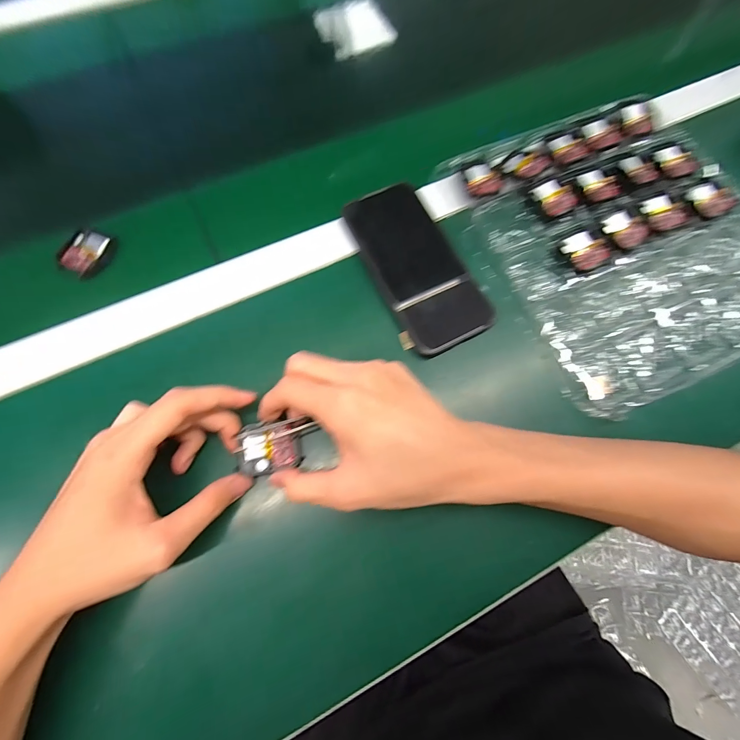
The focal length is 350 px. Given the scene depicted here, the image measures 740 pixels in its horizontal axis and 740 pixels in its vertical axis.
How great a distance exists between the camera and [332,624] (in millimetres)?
251

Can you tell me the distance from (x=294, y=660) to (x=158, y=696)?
8.5cm

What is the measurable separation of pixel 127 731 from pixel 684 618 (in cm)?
119.1

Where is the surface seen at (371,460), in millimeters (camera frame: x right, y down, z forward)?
(1, 54, 208)

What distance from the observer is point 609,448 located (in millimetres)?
239

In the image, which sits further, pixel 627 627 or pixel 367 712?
pixel 627 627

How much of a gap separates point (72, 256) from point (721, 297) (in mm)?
593

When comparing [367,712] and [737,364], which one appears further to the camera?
[367,712]

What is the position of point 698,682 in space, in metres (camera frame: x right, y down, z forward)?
(0.766, 0.730, 0.814)

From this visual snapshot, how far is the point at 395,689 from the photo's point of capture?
1.241ft

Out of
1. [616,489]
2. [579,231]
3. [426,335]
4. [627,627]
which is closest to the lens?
[616,489]

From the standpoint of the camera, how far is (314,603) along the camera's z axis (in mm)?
254

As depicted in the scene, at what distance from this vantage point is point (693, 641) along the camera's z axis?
0.84 meters

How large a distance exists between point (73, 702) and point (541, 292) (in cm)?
44.5

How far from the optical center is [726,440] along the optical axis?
0.30 meters

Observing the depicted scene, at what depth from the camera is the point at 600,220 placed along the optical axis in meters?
0.34

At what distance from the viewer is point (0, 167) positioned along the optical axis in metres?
0.81

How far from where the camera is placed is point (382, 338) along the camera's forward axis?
31.1 centimetres

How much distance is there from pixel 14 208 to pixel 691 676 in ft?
6.55

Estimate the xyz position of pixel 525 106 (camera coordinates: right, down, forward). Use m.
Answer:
(0.536, -0.909, 1.201)

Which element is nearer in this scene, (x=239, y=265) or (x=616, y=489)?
(x=616, y=489)

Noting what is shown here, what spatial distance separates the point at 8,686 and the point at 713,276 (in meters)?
0.60

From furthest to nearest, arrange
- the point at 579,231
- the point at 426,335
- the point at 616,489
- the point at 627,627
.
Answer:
1. the point at 627,627
2. the point at 579,231
3. the point at 426,335
4. the point at 616,489
